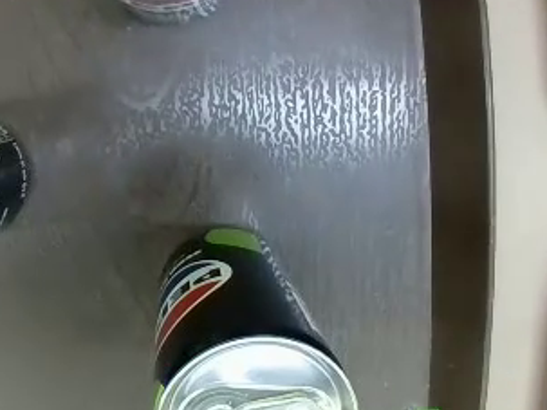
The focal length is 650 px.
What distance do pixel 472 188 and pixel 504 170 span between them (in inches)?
1.31

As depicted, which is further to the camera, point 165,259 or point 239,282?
point 165,259

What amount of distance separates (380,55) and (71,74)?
0.407 ft

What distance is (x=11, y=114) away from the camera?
24.7cm

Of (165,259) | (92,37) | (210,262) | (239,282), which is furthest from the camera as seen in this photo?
(165,259)

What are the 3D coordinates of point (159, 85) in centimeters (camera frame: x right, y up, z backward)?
(-4.4, 4.7, -25.2)

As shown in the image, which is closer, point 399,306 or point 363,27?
point 363,27

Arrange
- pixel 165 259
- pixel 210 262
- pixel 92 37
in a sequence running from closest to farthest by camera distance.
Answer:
pixel 210 262
pixel 92 37
pixel 165 259

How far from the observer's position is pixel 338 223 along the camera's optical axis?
27.3cm

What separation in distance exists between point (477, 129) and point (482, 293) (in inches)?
2.69

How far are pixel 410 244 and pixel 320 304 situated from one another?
47 millimetres

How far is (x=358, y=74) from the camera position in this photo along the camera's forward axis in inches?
10.29

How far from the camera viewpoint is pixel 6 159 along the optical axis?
22.3 centimetres

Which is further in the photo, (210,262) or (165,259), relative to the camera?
(165,259)

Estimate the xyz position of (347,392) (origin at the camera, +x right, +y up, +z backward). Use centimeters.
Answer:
(1.9, -4.6, -15.7)

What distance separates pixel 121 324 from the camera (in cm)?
27.1

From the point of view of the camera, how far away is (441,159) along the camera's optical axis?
0.268 meters

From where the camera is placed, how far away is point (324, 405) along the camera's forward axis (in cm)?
15.5

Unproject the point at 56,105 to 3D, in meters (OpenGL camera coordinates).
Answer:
(-0.085, 0.040, -0.249)

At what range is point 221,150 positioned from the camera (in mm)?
261

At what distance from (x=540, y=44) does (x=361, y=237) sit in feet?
0.390

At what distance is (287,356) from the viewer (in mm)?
151

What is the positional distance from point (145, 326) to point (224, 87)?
0.347ft
